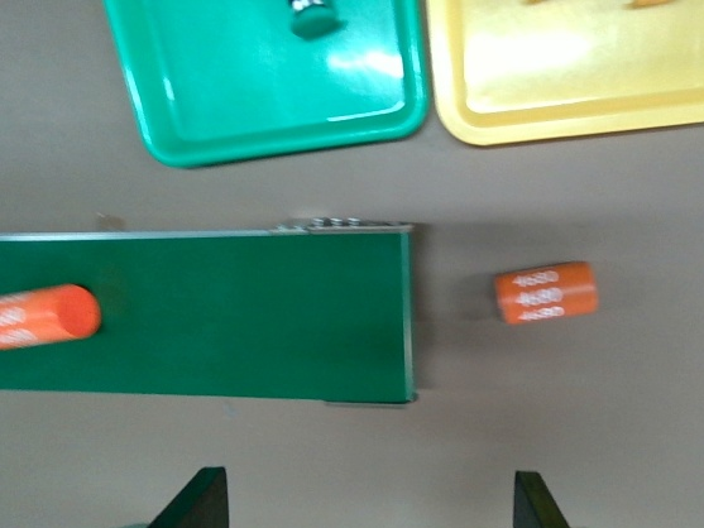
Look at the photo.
1. Which one, up or down in the camera frame, makes the tool point straight at the green tray near (225, 87)?
up
2. gap between jaw tips and the orange cylinder near (63, 312) (mm)? Number only.
366
3. Would a move to the left bring the gripper in line with the green tray near (225, 87)?
Yes
4. What's the distance to the green tray near (225, 87) from the camera position (mm)? Number only.
425
